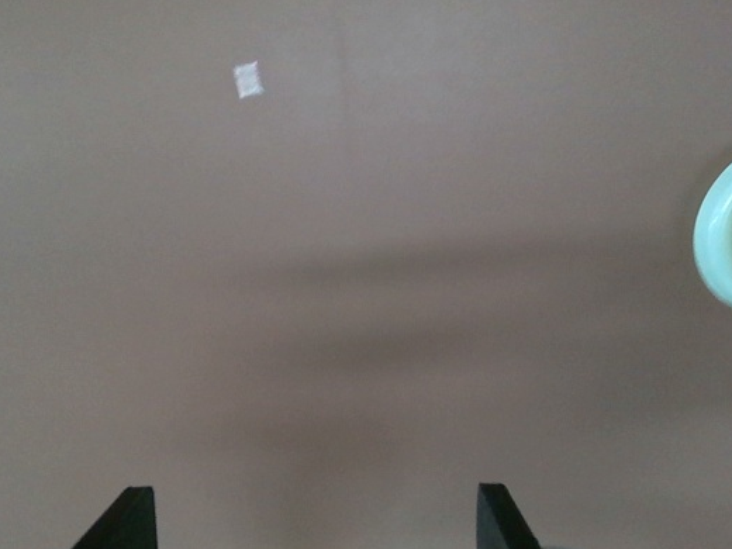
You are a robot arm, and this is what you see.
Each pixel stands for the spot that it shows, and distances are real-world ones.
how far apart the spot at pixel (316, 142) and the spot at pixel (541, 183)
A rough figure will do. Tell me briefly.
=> Looks like 229 millimeters.
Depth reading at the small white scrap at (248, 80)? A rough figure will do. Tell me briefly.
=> 544 millimeters from the camera.
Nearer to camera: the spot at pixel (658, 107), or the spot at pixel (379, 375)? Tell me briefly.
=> The spot at pixel (658, 107) is closest.
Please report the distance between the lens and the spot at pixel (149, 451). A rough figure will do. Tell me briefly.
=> Maybe 654 millimeters.
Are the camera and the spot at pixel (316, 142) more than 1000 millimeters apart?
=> no
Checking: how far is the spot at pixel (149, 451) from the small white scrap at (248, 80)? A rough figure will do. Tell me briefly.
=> approx 449 millimeters
